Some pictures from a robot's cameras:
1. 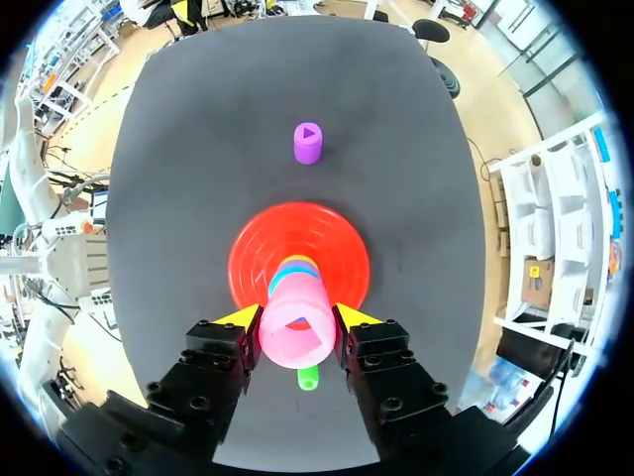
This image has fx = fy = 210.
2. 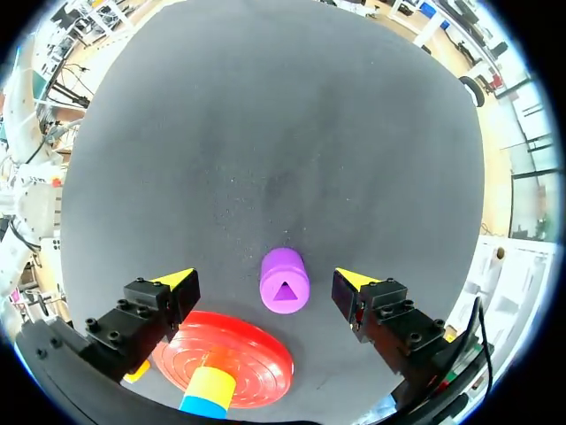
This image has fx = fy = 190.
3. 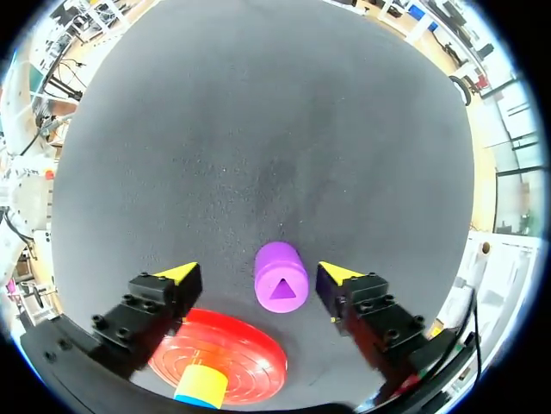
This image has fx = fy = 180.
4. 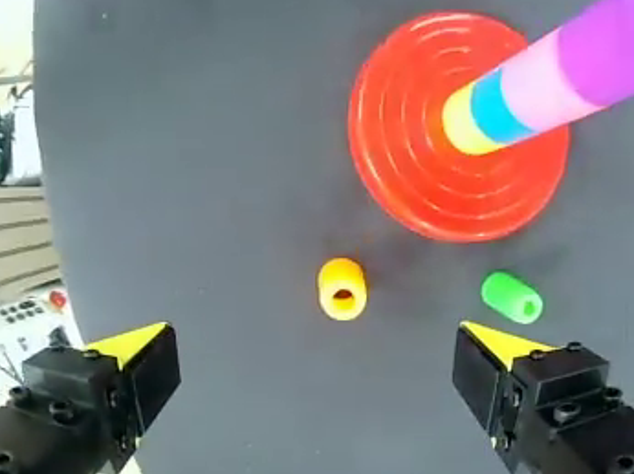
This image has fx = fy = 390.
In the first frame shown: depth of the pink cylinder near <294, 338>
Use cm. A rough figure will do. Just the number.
10
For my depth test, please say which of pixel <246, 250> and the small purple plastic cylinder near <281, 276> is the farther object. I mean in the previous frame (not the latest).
pixel <246, 250>
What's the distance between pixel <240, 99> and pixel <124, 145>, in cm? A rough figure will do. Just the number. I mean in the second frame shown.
15
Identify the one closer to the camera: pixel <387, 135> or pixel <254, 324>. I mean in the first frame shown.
pixel <254, 324>
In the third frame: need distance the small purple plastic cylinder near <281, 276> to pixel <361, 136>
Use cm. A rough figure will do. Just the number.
13
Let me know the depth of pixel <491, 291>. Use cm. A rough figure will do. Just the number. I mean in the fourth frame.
27
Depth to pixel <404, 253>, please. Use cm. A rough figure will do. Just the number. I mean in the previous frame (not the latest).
14
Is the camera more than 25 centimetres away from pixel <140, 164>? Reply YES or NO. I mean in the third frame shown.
NO
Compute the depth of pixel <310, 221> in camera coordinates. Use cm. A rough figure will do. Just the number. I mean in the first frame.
24
